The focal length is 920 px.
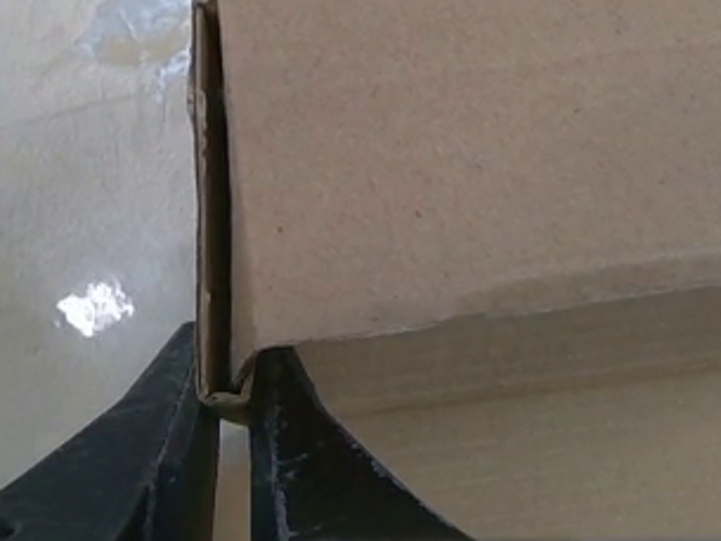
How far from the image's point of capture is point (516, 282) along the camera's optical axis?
9.2 centimetres

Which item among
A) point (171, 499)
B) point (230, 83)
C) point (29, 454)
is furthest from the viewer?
point (29, 454)

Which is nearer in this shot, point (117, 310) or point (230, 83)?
point (230, 83)

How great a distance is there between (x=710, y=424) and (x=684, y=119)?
4.48 inches

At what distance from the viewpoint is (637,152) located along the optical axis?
0.099 metres

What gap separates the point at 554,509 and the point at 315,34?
4.83 inches

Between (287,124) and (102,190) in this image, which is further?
(102,190)

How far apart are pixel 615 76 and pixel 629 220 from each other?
1.8cm

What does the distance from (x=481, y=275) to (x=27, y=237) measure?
0.478 feet

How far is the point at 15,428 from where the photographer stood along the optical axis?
20.6 cm

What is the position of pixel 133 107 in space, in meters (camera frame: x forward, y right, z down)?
(0.209, -0.053, -0.038)

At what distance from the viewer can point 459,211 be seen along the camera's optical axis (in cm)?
9.6

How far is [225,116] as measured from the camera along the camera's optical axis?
0.104 meters

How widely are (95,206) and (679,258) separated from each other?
0.484ft

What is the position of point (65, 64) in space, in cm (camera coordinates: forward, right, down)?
(20.9, -7.0, -4.8)

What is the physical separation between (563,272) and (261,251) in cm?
3.1

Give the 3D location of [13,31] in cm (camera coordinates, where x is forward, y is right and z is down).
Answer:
(20.9, -8.3, -5.7)

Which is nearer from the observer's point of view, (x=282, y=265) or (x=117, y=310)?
(x=282, y=265)

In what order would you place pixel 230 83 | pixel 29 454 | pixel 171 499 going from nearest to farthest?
pixel 171 499 < pixel 230 83 < pixel 29 454

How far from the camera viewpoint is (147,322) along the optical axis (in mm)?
208

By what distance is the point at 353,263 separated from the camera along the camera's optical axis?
3.71 inches

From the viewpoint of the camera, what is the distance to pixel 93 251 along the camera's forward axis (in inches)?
8.19

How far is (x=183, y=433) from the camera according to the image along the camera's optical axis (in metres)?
0.099
